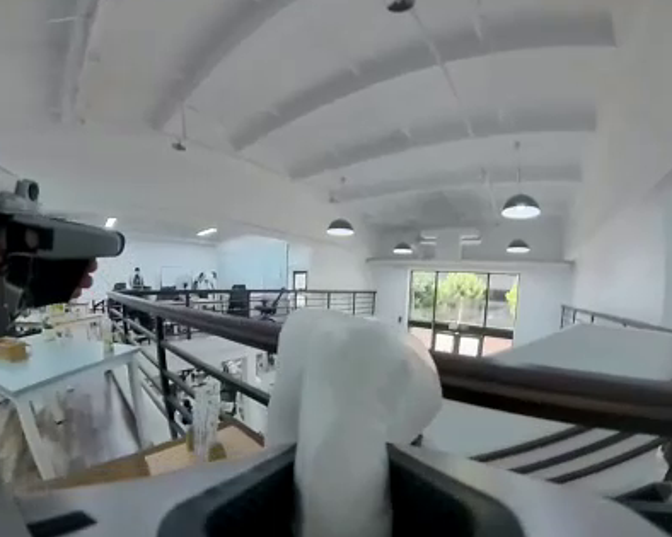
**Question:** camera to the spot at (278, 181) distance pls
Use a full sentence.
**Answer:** From the viewpoint of this photo, the spot at (278, 181) is 514 centimeters away.

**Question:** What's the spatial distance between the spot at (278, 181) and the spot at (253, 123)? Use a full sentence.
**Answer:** The vector from the spot at (278, 181) to the spot at (253, 123) has a length of 148 centimeters.

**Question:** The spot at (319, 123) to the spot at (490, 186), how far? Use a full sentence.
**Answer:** The real-world distance between the spot at (319, 123) and the spot at (490, 186) is approximately 319 centimeters.

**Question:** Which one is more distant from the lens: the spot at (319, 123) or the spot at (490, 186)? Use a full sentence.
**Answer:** Seen from the camera, of the spot at (319, 123) and the spot at (490, 186) the further one is the spot at (490, 186).

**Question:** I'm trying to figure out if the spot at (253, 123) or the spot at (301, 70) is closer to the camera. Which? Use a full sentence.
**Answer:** Measured from the camera, the closer of the spot at (253, 123) and the spot at (301, 70) is the spot at (301, 70).

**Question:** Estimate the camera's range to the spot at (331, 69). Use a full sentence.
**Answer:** The spot at (331, 69) lies at roughly 271 centimeters from the camera.

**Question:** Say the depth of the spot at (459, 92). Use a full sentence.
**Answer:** The camera is separated from the spot at (459, 92) by 277 centimeters.

